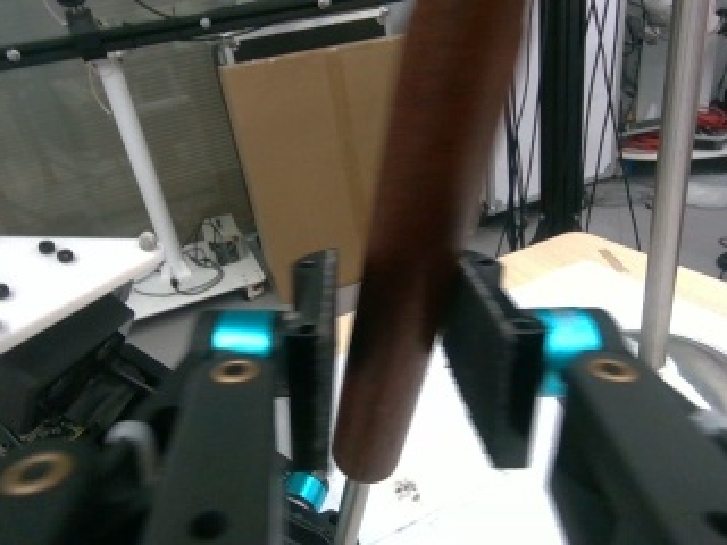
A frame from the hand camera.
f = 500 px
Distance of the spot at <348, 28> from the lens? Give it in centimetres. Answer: The depth is 191.2 cm.
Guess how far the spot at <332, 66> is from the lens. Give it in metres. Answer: I'd say 1.755 m.
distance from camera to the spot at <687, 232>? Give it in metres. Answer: The camera is 2.091 m from the spot at <687, 232>.
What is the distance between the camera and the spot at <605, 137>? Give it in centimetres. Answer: About 244.5 cm.
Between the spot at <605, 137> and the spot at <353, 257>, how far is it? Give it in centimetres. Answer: Approximately 141.2 cm.
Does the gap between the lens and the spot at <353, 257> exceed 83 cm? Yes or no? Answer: Yes.
